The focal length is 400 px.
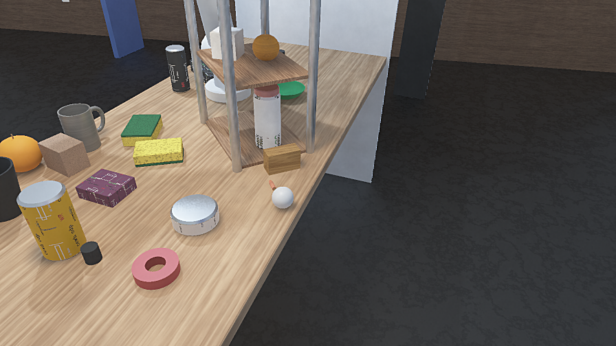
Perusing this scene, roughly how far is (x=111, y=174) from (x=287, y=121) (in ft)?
1.52

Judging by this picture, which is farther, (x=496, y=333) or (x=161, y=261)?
(x=496, y=333)

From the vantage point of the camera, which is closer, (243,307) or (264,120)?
(243,307)

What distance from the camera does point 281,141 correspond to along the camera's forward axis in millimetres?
983

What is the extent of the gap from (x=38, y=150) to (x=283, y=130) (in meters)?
0.55

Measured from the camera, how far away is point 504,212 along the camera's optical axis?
1.75 m

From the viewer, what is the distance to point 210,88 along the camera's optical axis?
1171mm

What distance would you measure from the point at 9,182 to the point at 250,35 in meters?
1.20

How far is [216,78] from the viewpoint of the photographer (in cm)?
116.2

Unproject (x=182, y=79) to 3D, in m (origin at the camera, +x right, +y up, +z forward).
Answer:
(-0.376, 0.279, 1.194)

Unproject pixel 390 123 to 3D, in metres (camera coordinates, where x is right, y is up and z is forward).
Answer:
(0.496, 0.296, 2.406)

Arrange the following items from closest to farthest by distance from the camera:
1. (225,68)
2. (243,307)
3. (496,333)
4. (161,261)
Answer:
(243,307) → (161,261) → (225,68) → (496,333)

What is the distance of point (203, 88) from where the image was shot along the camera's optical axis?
1.01 metres

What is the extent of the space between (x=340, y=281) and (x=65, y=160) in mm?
942

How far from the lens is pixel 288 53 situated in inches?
61.34

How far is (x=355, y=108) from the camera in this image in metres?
1.17

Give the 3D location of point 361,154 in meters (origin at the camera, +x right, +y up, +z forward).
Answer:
(0.245, 0.087, 1.833)

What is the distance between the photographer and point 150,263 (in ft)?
2.12

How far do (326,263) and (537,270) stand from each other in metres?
0.78

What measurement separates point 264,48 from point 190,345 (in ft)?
2.00

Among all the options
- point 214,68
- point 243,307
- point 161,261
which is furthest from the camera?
point 214,68

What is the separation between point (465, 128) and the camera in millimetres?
2384

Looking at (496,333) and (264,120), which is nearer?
(264,120)
